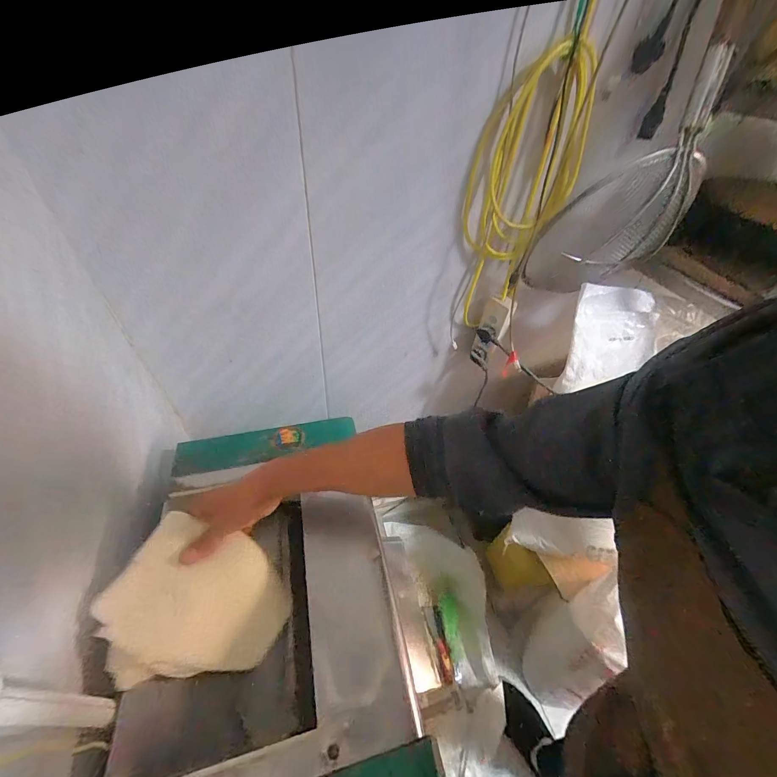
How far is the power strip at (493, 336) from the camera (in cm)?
73.7
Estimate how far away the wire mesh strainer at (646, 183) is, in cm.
54.5
